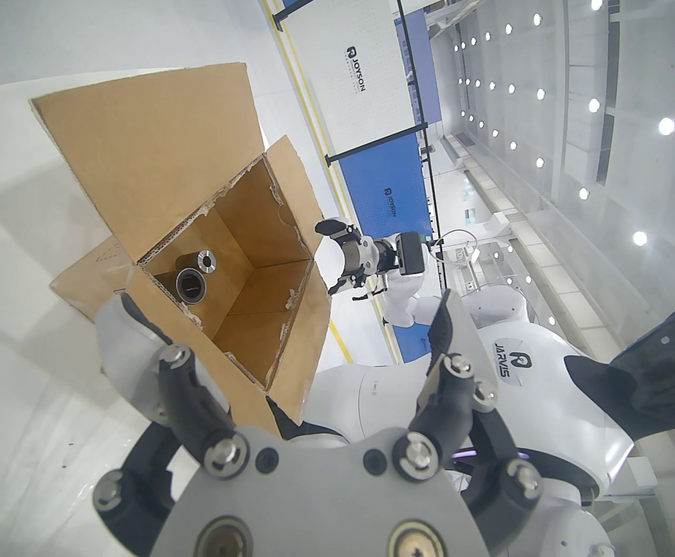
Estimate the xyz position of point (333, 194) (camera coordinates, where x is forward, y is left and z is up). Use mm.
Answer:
(3066, -125, 1070)

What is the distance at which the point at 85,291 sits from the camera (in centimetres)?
24.1

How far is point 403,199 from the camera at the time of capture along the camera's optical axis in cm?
294.8

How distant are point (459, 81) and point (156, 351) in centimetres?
825.5

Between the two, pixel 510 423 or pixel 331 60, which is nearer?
pixel 510 423

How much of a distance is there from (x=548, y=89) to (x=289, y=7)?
4825mm

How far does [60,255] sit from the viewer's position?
27.4cm

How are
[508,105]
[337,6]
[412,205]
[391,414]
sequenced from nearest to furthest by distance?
[391,414] → [337,6] → [412,205] → [508,105]

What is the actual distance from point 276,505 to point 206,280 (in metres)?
0.462

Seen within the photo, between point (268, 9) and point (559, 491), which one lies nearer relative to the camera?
point (559, 491)

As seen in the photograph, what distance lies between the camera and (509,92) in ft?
16.319

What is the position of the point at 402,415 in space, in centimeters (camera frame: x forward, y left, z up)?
(51.4, -16.5, -27.4)

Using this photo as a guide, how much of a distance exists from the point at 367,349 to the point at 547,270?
4.430m

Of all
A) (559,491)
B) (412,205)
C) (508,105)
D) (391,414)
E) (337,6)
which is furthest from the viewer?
(508,105)

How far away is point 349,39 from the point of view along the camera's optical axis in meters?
2.188

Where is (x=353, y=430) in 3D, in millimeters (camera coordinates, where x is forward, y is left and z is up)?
(574, -70, -340)

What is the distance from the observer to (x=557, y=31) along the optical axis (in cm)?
344.9

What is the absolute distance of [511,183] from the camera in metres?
5.718

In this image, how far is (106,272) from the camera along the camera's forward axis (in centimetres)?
21.3

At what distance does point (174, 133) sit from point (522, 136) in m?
7.139

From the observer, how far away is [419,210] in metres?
2.975

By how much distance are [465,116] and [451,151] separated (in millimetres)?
965

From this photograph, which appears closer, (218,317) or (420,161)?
(218,317)
